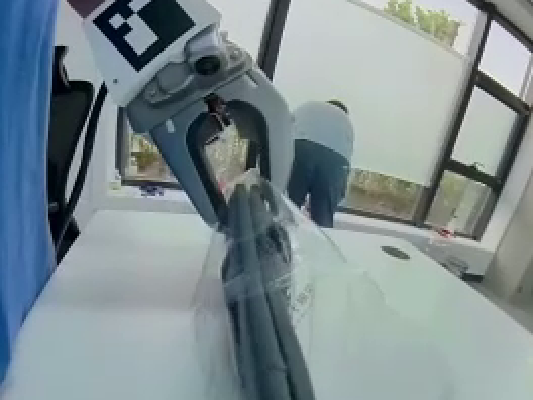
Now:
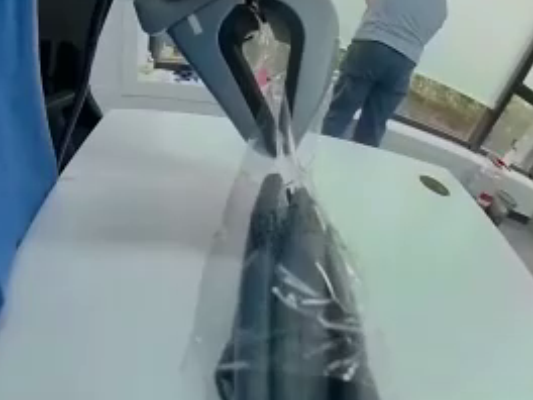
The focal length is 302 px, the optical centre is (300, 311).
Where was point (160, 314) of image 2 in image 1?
[169, 370]
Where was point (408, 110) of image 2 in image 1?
[353, 201]
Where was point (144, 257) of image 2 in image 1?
[147, 324]
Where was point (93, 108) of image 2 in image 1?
[74, 225]
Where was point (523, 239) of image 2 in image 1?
[482, 296]
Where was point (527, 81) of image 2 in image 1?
[455, 155]
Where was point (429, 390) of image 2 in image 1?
out of view
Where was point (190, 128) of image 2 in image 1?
[163, 223]
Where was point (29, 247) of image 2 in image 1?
[34, 318]
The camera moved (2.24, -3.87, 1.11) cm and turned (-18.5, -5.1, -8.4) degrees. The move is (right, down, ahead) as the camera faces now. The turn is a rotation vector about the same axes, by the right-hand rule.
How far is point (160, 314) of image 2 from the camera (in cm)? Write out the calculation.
Same point in image 1: (169, 370)
Lens distortion: too large to triangulate
Depth ≈ 19.3 cm
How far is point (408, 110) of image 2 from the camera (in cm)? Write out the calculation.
Same point in image 1: (353, 201)
Lens distortion: too large to triangulate
Depth ≈ 208.4 cm
